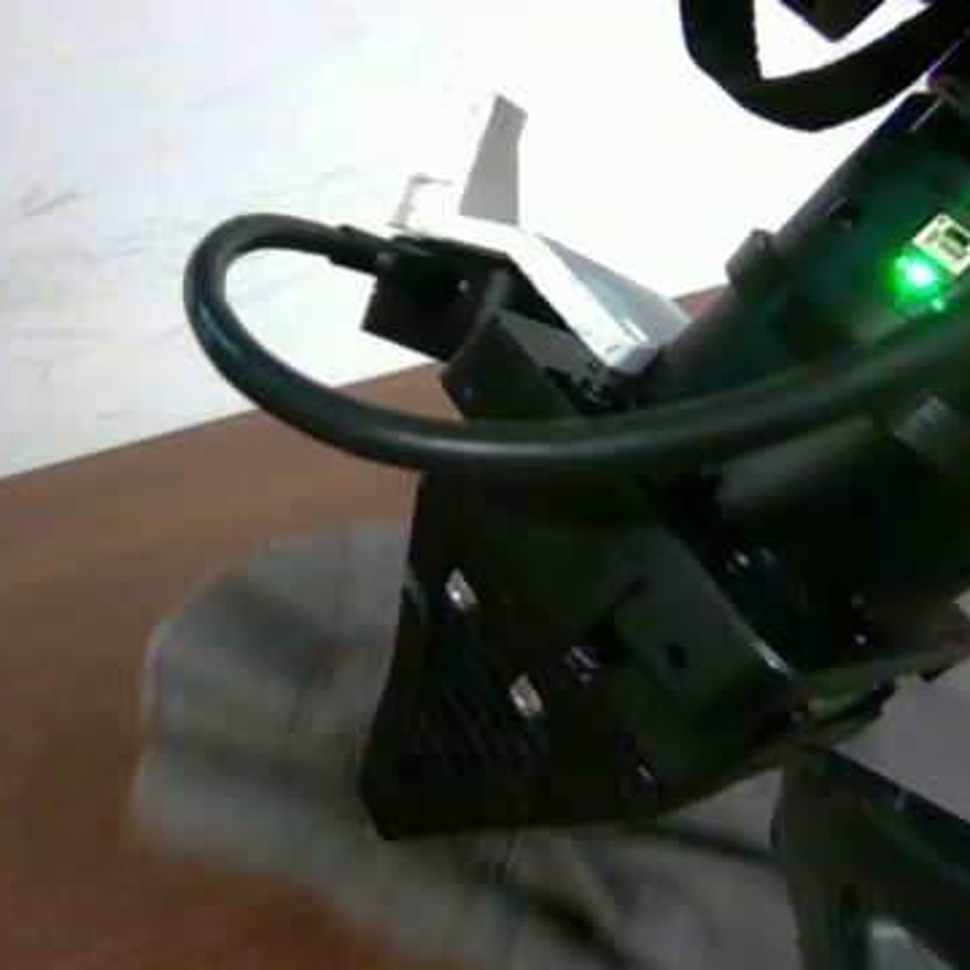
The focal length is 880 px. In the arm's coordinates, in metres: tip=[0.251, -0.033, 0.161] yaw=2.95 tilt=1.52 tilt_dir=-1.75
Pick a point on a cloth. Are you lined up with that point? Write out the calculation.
Cloth: at (658, 893)
Spot straight below the gripper: below the image
Error right in the image ≈ 0.059 m
Error up in the image ≈ 0.097 m
Image right, in the arm's axes = (cos(yaw), sin(yaw)) = (cos(2.95), sin(2.95)) = (-0.982, 0.190)
Image up, in the arm's axes = (-sin(yaw), cos(yaw)) = (-0.190, -0.982)
Move = error right × image right + error up × image up = 0.059 × (-0.982, 0.190) + 0.097 × (-0.190, -0.982) = (-0.076, -0.084) m
Goal = tip + move = (0.251, -0.033) + (-0.076, -0.084) = (0.175, -0.117) m
Distance to move = √((-0.076)² + (-0.084)²) = 0.113 m
Lined up (within 0.02 m)? 0.113 ≥ 0.02, so no
